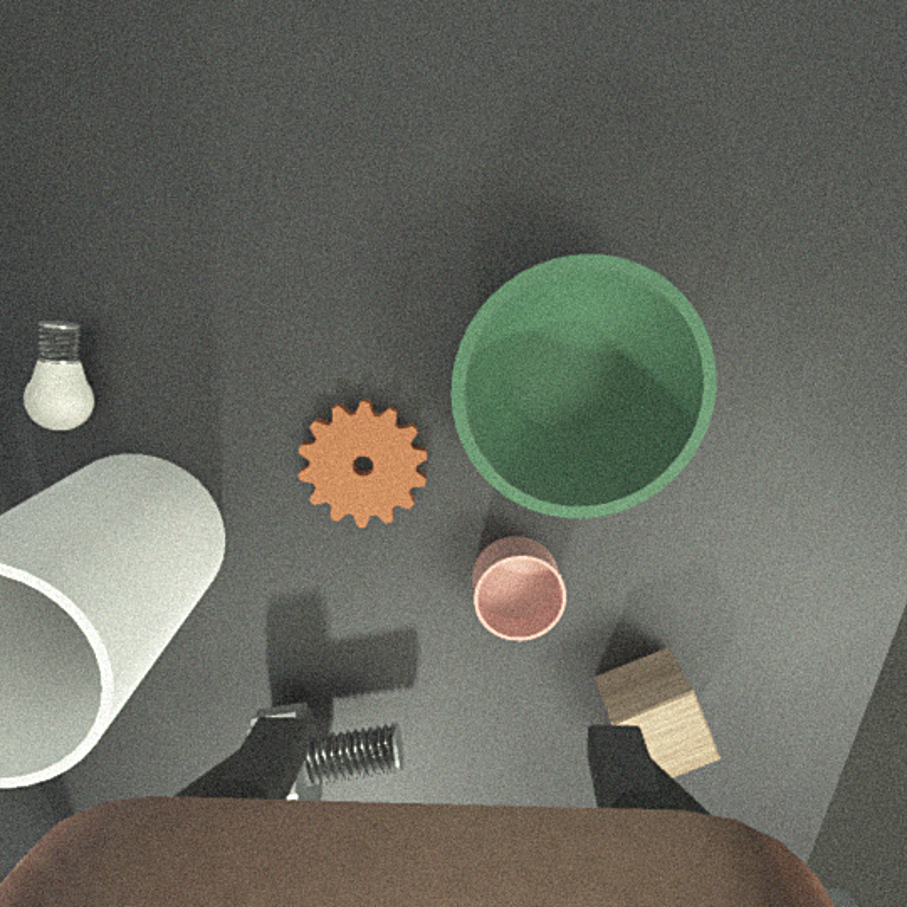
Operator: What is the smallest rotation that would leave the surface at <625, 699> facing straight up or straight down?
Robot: approx. 90 degrees
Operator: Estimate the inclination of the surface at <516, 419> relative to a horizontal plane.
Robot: approx. 46 degrees
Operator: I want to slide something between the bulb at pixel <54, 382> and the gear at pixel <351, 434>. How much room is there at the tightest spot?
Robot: approx. 79 millimetres
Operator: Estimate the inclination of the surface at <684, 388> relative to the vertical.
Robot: approx. 20 degrees
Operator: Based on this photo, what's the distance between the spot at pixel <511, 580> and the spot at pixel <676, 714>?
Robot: approx. 85 millimetres
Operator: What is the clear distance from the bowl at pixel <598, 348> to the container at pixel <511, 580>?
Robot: approx. 27 millimetres
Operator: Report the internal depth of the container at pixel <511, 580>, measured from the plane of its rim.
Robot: approx. 17 millimetres
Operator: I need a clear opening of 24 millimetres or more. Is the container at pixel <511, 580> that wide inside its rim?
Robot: yes
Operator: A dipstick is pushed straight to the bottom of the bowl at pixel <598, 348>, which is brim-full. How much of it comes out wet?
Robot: approx. 37 millimetres
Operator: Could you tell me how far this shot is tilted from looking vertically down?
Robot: approx. 15 degrees
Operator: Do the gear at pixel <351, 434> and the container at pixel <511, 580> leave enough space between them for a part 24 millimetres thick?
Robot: yes
